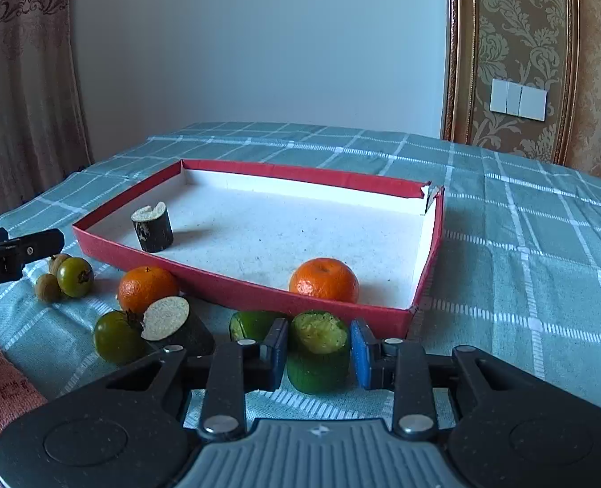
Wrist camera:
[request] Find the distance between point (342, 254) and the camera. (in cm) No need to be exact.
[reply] 27 cm.
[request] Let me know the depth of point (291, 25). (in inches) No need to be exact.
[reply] 30 in.
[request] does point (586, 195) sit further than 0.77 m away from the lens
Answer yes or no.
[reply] No.
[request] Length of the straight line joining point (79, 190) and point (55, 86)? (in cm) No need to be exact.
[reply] 80 cm.
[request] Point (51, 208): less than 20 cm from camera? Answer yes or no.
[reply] No.
